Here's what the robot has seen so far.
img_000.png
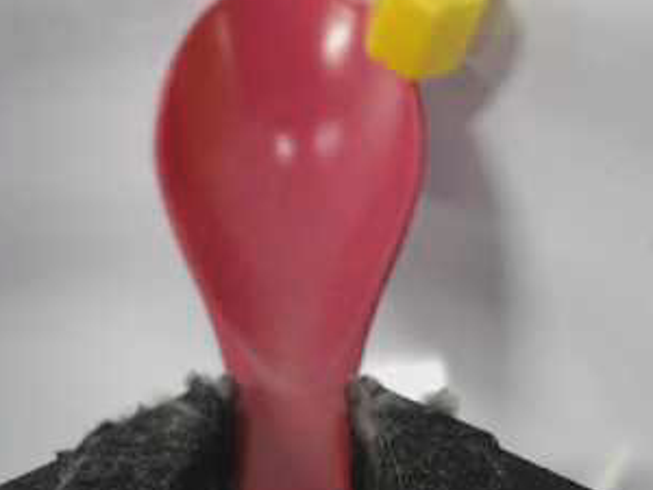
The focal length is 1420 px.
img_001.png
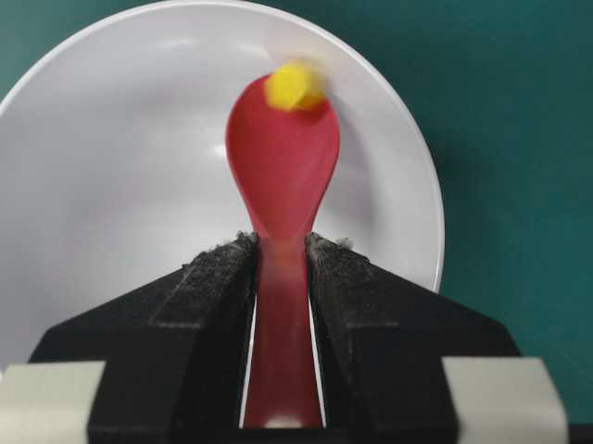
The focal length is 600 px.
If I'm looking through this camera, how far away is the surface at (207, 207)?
about 0.243 meters

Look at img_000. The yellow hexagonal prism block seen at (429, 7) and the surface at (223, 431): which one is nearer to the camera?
the surface at (223, 431)

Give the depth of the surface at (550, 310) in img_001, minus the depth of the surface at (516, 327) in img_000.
0.046 meters

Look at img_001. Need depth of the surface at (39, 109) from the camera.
about 0.202 meters

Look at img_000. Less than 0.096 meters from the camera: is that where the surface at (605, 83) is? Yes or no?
no

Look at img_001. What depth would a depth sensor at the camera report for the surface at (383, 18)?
about 0.269 meters

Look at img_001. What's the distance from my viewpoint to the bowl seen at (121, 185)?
about 0.235 meters

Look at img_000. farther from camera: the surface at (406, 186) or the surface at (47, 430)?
the surface at (47, 430)

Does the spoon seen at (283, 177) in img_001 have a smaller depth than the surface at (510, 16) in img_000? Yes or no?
yes

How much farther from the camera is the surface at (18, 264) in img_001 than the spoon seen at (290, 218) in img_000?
0.033 meters

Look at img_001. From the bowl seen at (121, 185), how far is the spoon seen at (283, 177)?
about 0.092 meters

